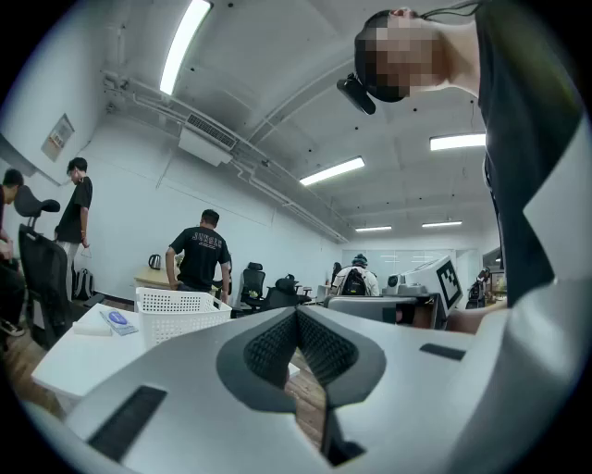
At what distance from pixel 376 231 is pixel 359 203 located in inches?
64.17

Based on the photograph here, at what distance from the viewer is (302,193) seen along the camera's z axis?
4.135 meters

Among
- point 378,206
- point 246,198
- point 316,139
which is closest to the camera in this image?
point 316,139

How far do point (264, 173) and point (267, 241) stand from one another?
1670 mm

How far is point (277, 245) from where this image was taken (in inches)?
150.34

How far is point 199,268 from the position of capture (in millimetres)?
1114

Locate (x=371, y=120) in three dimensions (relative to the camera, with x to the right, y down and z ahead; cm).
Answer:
(131.1, -201.8, 181.6)

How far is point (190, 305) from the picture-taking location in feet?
1.869

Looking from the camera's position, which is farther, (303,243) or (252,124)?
(303,243)

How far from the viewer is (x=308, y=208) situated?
435.6 cm

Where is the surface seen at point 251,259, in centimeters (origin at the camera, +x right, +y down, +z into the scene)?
(-105.3, 52.7, 321.9)

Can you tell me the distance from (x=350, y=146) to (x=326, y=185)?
1594mm

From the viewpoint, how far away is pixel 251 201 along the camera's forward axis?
327.3 centimetres

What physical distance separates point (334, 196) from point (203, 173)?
3901 millimetres

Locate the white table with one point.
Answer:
(75, 356)

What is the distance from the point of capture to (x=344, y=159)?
114.14 inches

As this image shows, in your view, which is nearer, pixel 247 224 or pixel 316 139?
pixel 316 139

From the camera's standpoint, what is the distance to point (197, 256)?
1114 millimetres
